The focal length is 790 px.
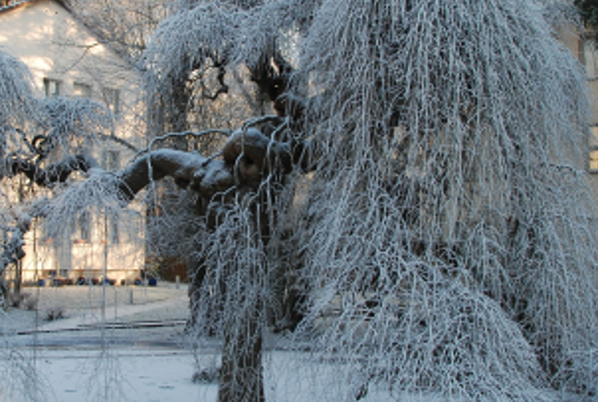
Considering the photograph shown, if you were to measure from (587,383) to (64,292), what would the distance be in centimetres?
1773

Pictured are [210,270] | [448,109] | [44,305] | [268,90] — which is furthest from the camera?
[44,305]

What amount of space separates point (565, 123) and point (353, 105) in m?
1.81

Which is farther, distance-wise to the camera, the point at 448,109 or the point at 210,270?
the point at 210,270

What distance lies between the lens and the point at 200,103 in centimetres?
944

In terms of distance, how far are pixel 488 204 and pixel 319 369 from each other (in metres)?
1.88

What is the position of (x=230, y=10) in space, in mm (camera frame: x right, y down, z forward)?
(-736, -2053, 8367)

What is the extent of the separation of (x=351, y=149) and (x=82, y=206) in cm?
250

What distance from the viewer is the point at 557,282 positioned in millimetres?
6538

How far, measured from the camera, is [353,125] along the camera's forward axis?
6.72 m

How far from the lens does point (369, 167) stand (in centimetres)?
646

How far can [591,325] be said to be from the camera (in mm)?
6936

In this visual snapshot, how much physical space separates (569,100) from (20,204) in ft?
18.1

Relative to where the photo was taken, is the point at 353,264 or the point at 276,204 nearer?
the point at 353,264

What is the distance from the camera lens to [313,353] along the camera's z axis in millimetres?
6469

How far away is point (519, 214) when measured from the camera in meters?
6.65

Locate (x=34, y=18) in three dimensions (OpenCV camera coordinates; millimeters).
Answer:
(-8005, -5507, 22997)

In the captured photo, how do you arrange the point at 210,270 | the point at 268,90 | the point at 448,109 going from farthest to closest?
the point at 268,90 > the point at 210,270 > the point at 448,109

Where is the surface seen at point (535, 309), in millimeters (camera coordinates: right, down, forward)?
(1880, 859, 6618)

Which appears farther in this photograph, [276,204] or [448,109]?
[276,204]

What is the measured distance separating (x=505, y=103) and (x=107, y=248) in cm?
384

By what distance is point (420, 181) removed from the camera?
249 inches

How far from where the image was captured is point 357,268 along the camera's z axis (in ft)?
20.6
